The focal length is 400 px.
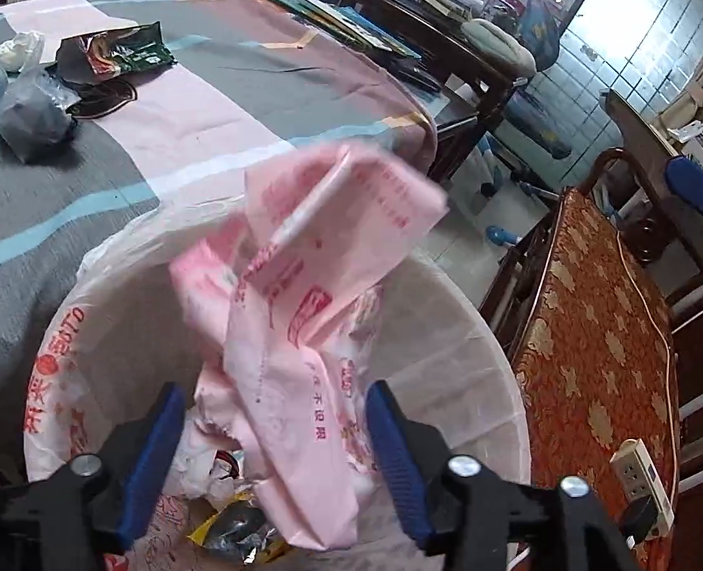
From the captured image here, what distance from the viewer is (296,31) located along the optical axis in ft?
1.646

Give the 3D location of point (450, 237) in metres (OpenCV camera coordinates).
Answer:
(0.341, -0.161, 1.311)

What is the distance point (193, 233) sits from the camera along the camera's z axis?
0.198 metres

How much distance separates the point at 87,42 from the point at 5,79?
0.070 m

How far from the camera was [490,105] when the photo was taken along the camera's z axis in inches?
36.36

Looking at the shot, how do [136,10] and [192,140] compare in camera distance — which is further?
[136,10]

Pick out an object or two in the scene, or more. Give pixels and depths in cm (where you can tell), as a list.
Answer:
- white basket [476,367]: 27.0 cm
- pink wrapper [308,290]

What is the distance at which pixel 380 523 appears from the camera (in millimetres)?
280

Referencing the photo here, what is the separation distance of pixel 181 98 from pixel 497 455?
1.227 feet

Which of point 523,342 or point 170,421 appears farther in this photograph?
point 523,342

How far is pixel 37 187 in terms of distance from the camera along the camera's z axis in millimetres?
179

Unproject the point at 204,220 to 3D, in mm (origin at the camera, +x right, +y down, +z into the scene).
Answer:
(-79, -36, 202)

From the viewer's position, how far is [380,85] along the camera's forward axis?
1.573 ft

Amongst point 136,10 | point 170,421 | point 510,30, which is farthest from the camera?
point 510,30

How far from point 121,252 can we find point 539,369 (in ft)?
1.579

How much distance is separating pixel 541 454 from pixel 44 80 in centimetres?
57.7

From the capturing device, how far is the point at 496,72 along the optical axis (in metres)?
0.844

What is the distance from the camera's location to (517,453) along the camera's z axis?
23.1 cm
